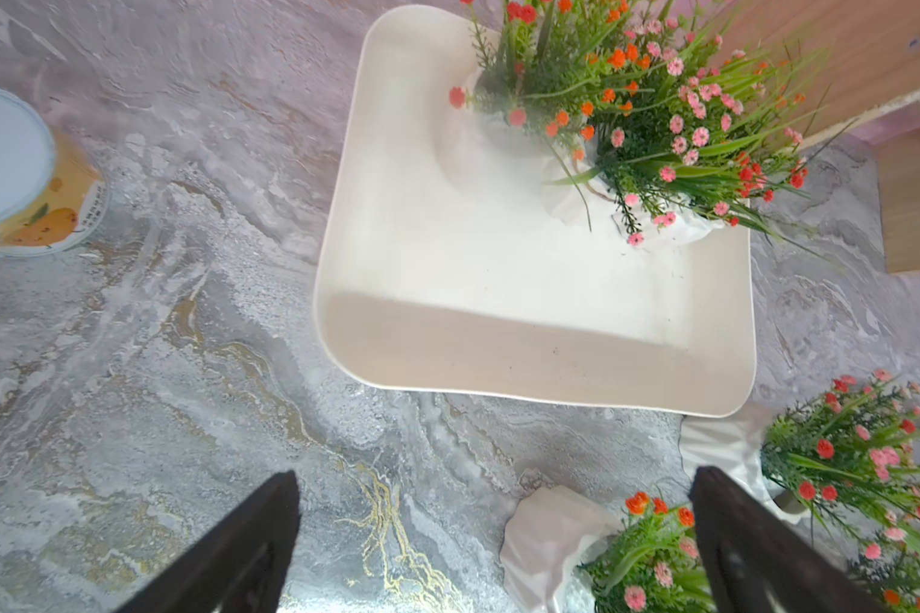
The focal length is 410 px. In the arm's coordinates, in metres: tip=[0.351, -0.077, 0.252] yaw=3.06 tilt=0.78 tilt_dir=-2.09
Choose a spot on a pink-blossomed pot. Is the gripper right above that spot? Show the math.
Pink-blossomed pot: at (556, 524)
Going straight down, the gripper lands at: (377, 398)
Offset right in the image ≈ 0.121 m
Offset up in the image ≈ -0.080 m
Image right, in the arm's axes = (cos(yaw), sin(yaw)) = (cos(3.06), sin(3.06)) = (-0.997, 0.082)
Image up, in the arm's axes = (-sin(yaw), cos(yaw)) = (-0.082, -0.997)
Move = offset right * image right + offset up * image up = 0.121 * (-0.997, 0.082) + (-0.080) * (-0.082, -0.997) = (-0.114, 0.090) m
Target = tip + move = (0.351, -0.077) + (-0.114, 0.090) = (0.237, 0.013) m
Distance to move = sqrt((-0.114)^2 + 0.090^2) = 0.145 m
Lined up (within 0.02 m)? 0.145 >= 0.02, so no
